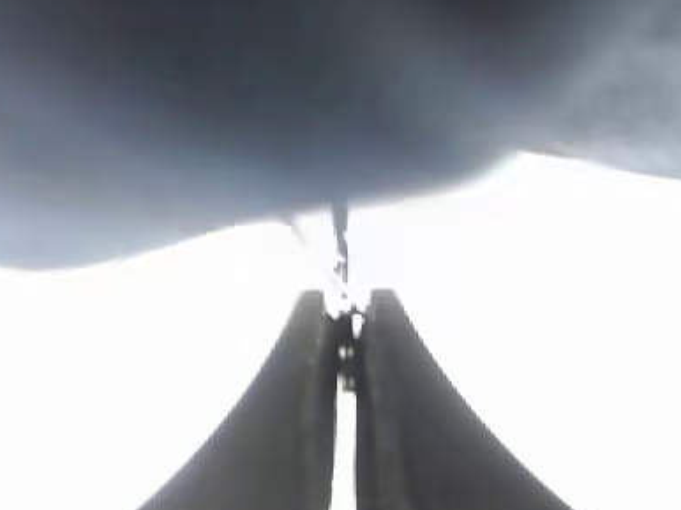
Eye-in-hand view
- Calculate the distance from the point at (318,339) to the point at (149,369). (in cm) Roughly is fine.
- Around 14 centimeters.
- Calculate the distance from the point at (20,394) to the point at (632,355). (in cm) Roughly is fine.
- Around 18 centimeters.
- Calculate the distance from the point at (161,352) to the point at (62,475). (in cm) Roughly is fine.
- Around 5 centimeters.
- whats closer to the camera the point at (62,475) or the point at (318,339)
- It looks like the point at (318,339) is nearer.
- Can you tell me which is farther away, the point at (20,394) or the point at (632,355)?
- Farther: the point at (20,394)
- Determine whether the point at (161,352) is located at a distance greater than 10 centimeters from the camera. Write 1 for yes and 0 for no.
- 1
- Give the depth of the point at (621,318) relative to the camera. (in cm) Roughly is fine.
- Looks like 16 centimeters.
- How much distance separates the camera from the point at (149,369)? (in cm) Roughly is fine.
- 23 centimeters.
